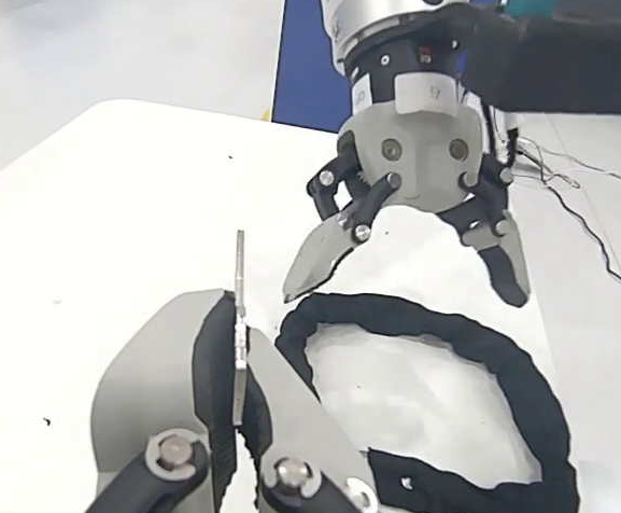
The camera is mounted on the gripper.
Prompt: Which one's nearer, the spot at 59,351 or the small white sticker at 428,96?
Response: The small white sticker at 428,96

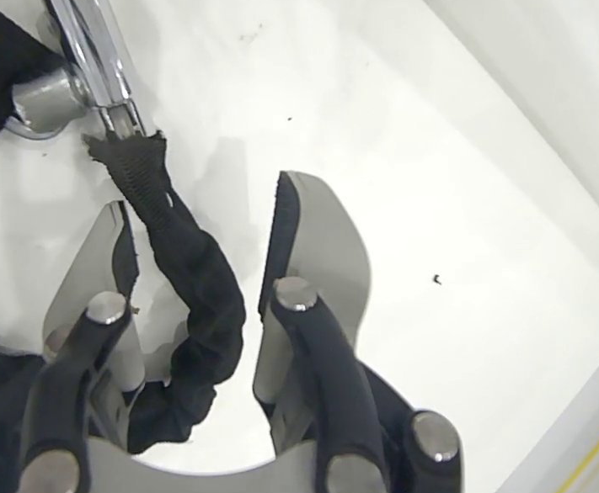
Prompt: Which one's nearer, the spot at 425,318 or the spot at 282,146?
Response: The spot at 282,146

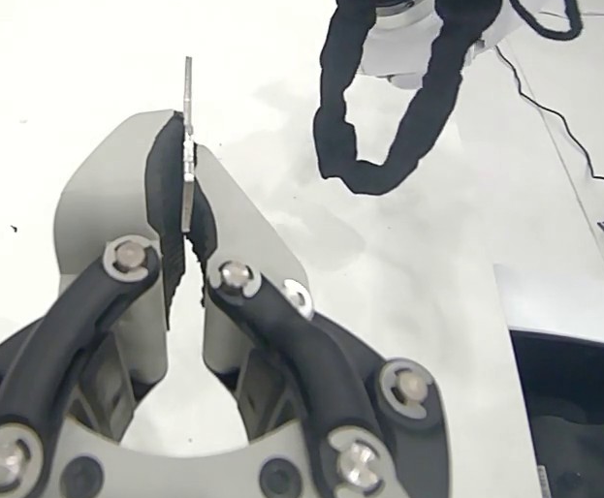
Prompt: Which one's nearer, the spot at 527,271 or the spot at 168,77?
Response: The spot at 168,77

